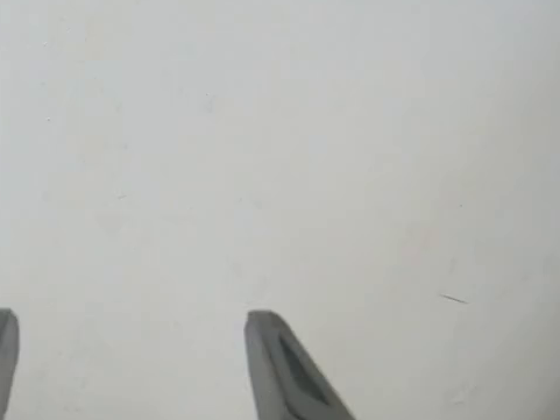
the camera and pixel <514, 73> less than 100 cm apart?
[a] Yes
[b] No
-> [a] Yes
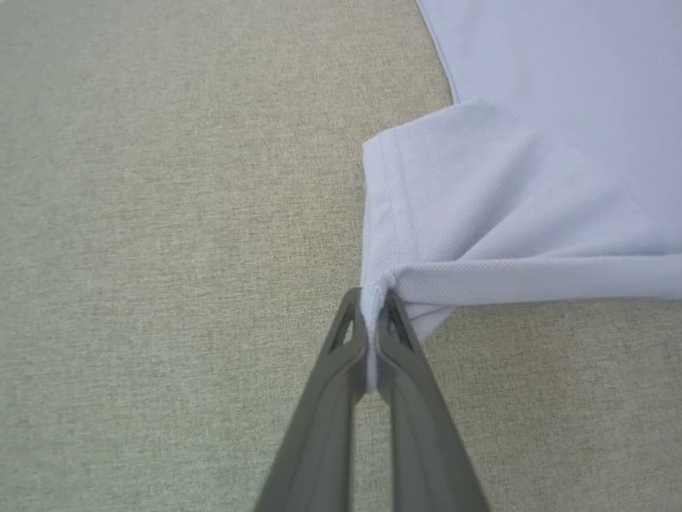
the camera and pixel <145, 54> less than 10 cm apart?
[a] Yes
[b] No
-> [b] No
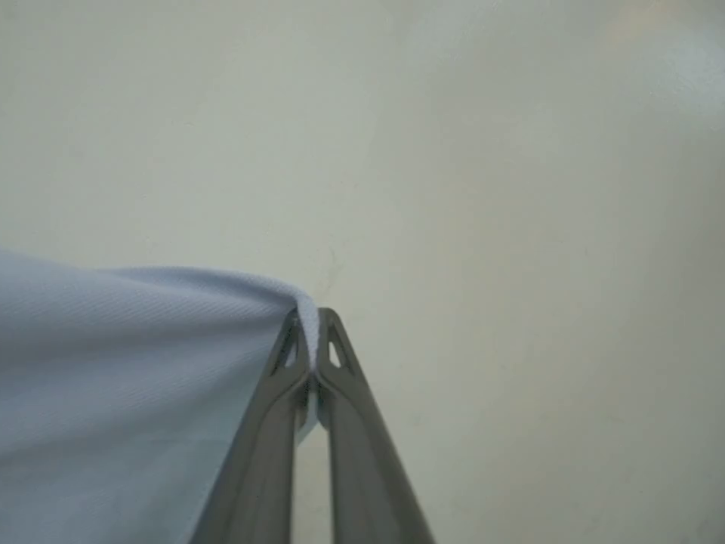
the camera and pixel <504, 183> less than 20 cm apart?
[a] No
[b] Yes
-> [a] No
